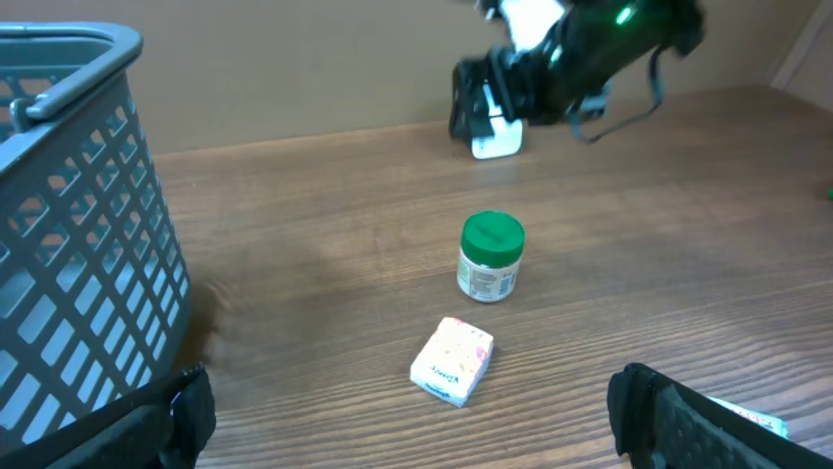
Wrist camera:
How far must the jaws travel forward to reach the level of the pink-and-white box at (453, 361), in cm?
23.5 centimetres
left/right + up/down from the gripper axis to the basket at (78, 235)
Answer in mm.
left 212 millimetres; down 42 millimetres
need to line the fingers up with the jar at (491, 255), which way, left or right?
right
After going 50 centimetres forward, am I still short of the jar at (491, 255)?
no
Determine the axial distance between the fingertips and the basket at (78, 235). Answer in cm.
16.3 centimetres
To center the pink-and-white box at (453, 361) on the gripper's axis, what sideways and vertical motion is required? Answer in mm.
right 33 millimetres; down 209 millimetres
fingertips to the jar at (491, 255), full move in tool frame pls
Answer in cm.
right 7.4 centimetres; down 13.6 centimetres; forward 30.8 centimetres
